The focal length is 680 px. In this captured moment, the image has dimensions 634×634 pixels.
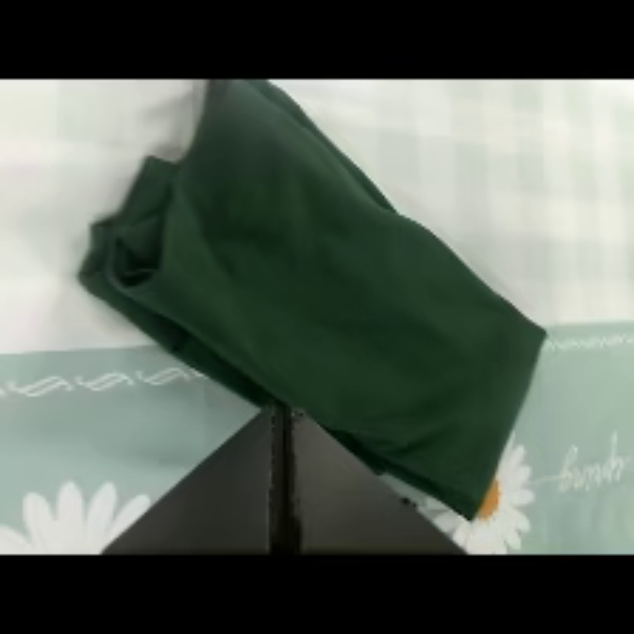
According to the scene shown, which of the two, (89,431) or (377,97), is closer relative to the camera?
(89,431)

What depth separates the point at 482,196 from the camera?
0.559 m

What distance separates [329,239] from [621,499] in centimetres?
38.8

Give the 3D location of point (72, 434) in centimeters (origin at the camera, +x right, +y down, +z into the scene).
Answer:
(-12.0, 5.7, 36.5)

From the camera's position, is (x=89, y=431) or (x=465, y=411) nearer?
(x=89, y=431)

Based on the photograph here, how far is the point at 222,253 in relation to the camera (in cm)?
41.3

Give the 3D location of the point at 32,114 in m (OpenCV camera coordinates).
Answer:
(-0.143, -0.117, 0.371)

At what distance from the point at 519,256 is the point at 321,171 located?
223mm

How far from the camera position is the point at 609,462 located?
616mm

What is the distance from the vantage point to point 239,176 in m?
0.417

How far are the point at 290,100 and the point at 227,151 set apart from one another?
72mm

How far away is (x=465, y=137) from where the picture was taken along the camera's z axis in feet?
1.820

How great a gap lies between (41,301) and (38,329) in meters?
0.015

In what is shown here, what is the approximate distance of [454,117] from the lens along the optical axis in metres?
0.549

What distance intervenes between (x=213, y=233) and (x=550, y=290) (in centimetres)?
32.9

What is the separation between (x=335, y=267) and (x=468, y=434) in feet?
0.551

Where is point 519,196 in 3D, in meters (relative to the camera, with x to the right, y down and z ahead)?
(0.192, -0.113, 0.583)

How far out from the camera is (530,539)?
550mm

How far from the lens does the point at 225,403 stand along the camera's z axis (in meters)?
0.415

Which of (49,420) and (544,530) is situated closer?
(49,420)

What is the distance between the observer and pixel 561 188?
61.7 centimetres
